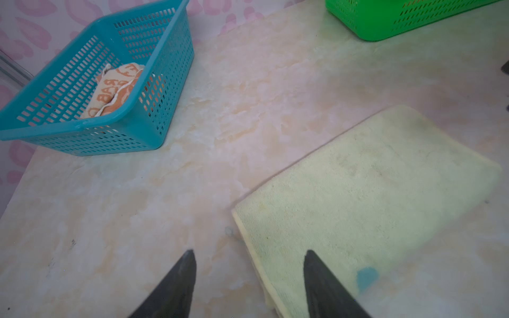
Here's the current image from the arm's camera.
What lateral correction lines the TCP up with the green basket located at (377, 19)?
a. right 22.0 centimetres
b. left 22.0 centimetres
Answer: a.
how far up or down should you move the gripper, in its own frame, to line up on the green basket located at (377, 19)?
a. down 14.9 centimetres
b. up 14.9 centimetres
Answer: b.
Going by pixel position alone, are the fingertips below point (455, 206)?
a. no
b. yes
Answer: b.
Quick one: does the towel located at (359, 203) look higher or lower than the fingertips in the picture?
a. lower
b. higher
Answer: b.
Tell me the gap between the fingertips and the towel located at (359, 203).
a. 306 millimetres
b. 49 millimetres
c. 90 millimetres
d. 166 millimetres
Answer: d.
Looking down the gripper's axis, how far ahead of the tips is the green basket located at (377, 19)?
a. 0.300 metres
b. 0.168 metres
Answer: a.
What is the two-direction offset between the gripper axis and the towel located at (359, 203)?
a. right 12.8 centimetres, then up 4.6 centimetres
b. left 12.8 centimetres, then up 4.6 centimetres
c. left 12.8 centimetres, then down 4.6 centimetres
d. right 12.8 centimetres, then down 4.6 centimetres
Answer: d.
